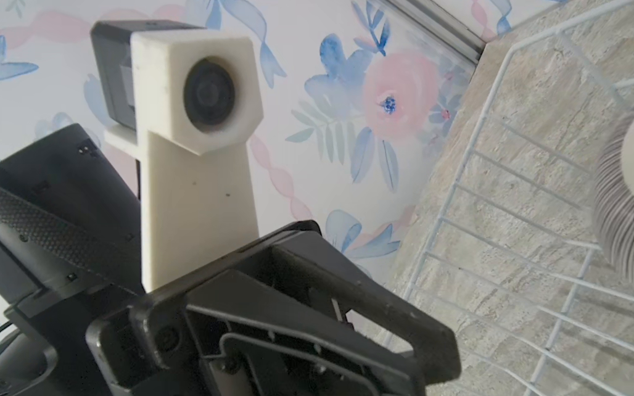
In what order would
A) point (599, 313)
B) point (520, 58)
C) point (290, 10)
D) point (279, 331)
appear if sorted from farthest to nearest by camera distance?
point (290, 10) > point (520, 58) > point (599, 313) > point (279, 331)

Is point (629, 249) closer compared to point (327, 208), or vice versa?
point (629, 249)

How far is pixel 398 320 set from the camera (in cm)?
12.1

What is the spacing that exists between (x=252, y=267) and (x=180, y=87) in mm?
62

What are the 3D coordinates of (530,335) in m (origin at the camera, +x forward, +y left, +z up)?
(0.308, -0.174, -0.105)

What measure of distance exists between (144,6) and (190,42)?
0.568m

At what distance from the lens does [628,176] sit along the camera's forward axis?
16.2 centimetres

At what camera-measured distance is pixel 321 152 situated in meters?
0.682

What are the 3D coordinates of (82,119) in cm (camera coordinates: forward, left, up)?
(61.5, 30.8, 9.1)

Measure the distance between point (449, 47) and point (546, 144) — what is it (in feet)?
1.171

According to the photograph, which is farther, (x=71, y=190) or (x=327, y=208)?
(x=327, y=208)

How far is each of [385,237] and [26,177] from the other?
1.873ft

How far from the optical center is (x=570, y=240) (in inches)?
12.18

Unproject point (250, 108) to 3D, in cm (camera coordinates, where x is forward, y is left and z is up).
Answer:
(15.7, 2.3, 2.8)

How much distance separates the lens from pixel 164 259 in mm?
150

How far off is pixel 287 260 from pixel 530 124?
0.385 m

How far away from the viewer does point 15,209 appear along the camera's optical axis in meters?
0.189

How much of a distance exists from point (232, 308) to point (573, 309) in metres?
0.269

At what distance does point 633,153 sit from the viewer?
164 millimetres

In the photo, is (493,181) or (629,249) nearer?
(629,249)

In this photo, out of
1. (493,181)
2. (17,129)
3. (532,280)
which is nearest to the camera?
(532,280)

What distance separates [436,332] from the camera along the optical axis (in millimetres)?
117

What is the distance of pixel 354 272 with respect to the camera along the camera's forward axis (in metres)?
0.142
